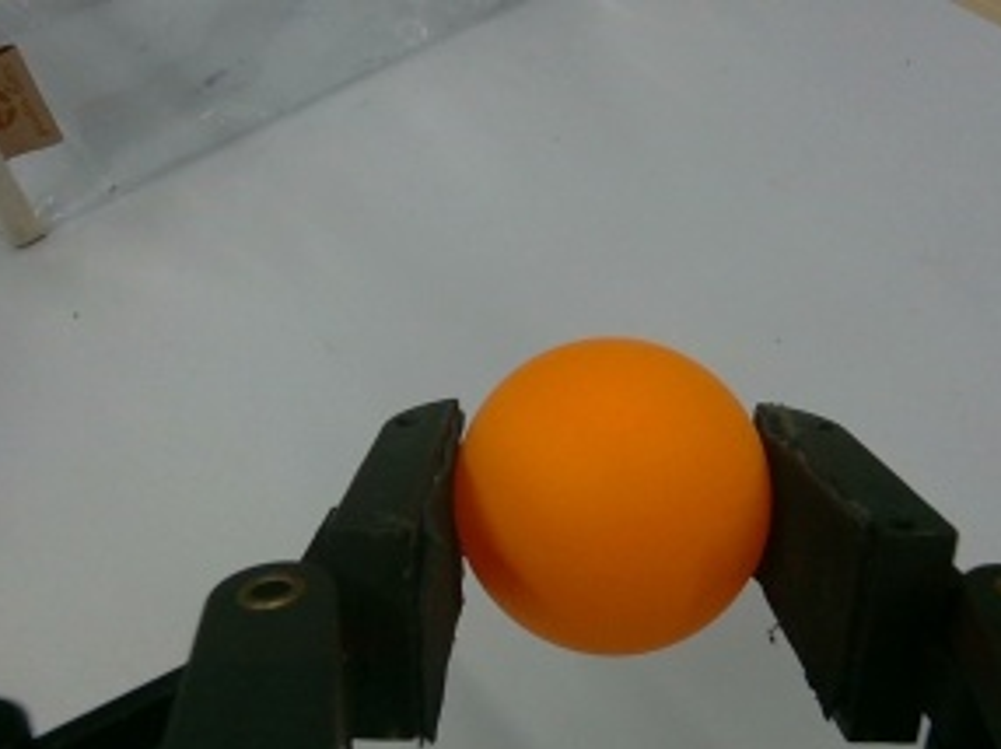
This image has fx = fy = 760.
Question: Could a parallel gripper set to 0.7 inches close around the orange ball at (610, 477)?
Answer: No

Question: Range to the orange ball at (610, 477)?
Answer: About 3.0 inches

